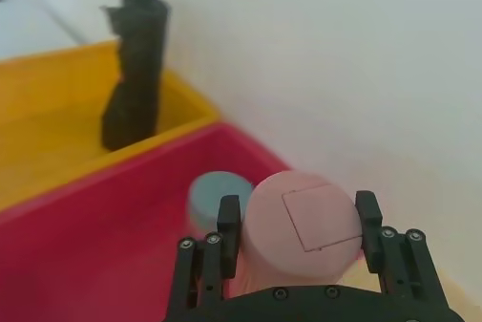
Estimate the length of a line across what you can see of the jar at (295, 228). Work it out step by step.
True span ≈ 5.1 cm
Edges: (242, 235), (359, 220)
Apparent span = √((359 − 242)² + (235 − 220)²) = 118 px
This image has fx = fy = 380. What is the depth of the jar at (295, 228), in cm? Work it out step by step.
Depth = focal length × true span / apparent span = 380 × 5.1 / 118 = 16.4 cm
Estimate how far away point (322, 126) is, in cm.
31.9
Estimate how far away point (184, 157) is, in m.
0.341
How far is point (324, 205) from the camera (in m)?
0.165
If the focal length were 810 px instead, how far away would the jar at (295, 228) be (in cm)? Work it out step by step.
Depth = focal length × true span / apparent span = 810 × 5.1 / 118 = 35.0 cm
